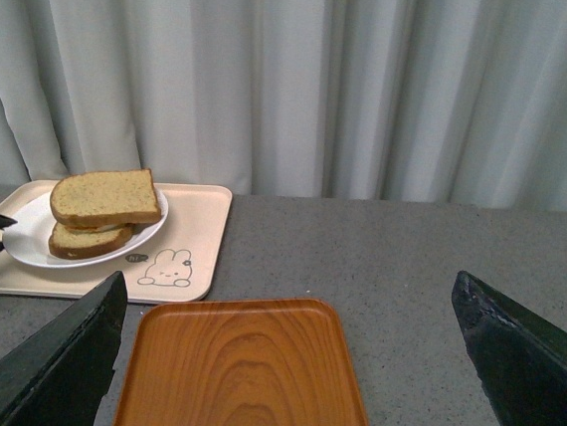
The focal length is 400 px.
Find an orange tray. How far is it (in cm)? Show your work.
Position in the image: (254, 361)
Endpoints: (129, 362), (350, 362)
Size in pixels = 350 - 129 = 221 px
Real size ≈ 22.1 cm
Distance = focal length * real size / size in pixels = 400 * 22.1 / 221 = 40.0 cm
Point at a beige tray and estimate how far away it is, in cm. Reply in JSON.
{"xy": [187, 241], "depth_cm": 57.2}
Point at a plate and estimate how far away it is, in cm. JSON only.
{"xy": [26, 237], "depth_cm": 58.2}
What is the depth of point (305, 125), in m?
0.62
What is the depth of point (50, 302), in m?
0.48
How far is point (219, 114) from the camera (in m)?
0.62
